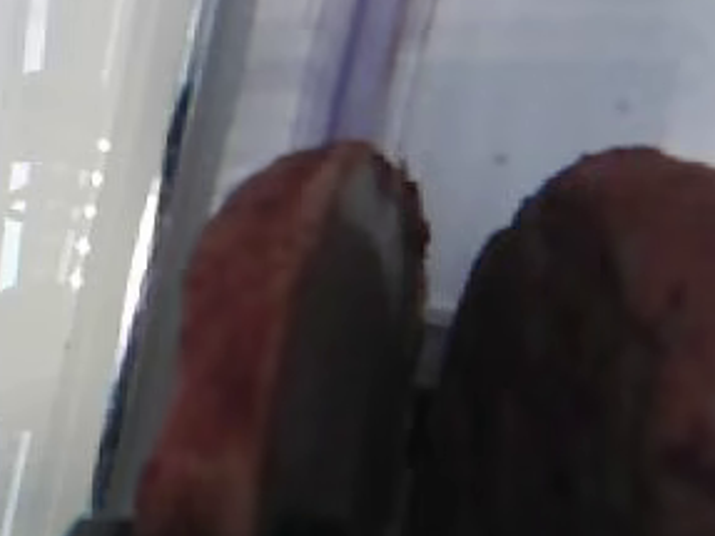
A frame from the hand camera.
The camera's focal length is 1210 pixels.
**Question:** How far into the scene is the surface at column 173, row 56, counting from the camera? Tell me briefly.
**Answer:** The surface at column 173, row 56 sits about 18.2 cm away.

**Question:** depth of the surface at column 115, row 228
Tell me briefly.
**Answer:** About 18.3 cm.

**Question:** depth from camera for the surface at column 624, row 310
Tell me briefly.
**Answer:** I'd say 12.1 cm.

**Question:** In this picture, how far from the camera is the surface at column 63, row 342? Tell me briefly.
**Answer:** 18.3 cm.

